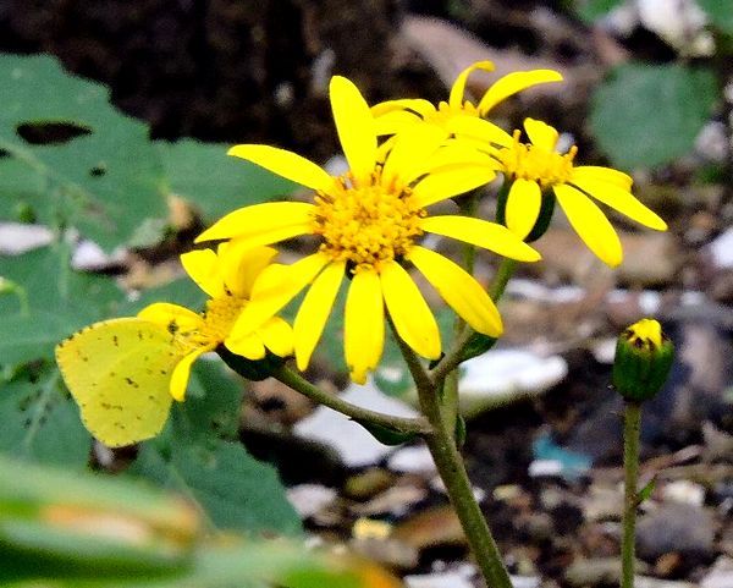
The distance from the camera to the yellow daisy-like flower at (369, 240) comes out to 30.1 cm.
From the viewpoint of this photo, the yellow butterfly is 33.2 cm away.
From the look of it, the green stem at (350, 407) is 31.1 cm from the camera.
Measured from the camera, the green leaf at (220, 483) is 38.3 cm away.
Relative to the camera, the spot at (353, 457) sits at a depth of 53.3 cm.
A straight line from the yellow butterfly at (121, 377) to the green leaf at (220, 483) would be 5.9 cm long.
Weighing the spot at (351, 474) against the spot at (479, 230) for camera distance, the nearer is the spot at (479, 230).
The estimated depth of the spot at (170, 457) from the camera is 38.5 cm.
